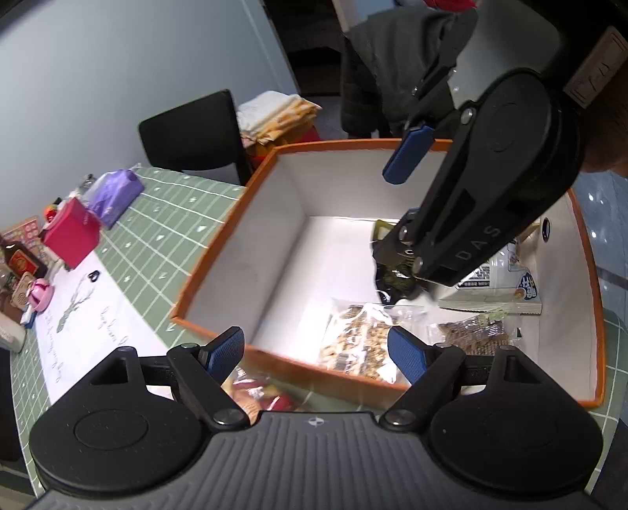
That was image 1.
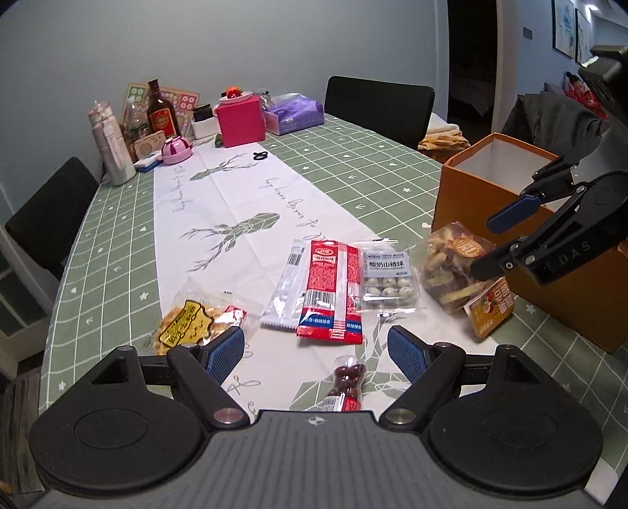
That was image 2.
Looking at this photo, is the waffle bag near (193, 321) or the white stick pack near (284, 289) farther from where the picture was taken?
the white stick pack
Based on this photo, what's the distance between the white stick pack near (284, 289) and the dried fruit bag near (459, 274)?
18.6 centimeters
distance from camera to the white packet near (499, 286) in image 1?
22.3 centimeters
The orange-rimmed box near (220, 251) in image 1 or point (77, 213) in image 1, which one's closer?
the orange-rimmed box near (220, 251) in image 1
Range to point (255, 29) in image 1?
101.0 centimeters
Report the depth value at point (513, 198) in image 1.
6.9 centimeters
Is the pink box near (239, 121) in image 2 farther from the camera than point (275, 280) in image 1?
yes
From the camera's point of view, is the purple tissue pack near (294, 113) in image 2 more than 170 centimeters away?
no
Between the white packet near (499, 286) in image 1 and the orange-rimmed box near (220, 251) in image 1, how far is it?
25.0 centimeters
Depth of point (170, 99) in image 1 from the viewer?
88.2 centimeters
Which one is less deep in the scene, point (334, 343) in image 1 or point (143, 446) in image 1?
point (143, 446) in image 1
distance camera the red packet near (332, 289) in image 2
30.6 centimeters
